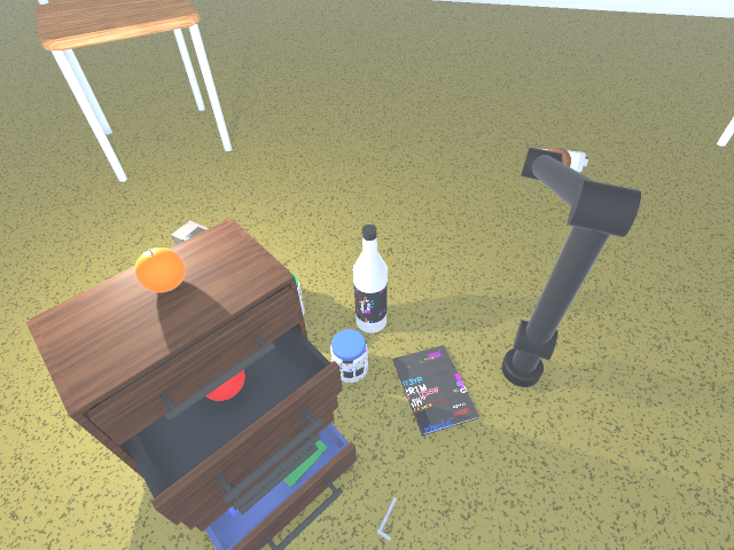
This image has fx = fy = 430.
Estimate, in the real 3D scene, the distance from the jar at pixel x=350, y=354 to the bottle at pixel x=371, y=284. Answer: ~15.3 centimeters
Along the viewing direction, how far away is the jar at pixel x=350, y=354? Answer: Around 89.2 centimeters.
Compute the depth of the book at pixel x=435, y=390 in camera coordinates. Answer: Depth: 93.6 centimeters.
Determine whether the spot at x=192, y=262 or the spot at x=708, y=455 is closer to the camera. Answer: The spot at x=192, y=262 sits closer.
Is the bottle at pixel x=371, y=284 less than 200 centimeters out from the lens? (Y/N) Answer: Y.
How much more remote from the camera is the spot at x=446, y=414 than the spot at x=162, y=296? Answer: About 32.2 centimeters.
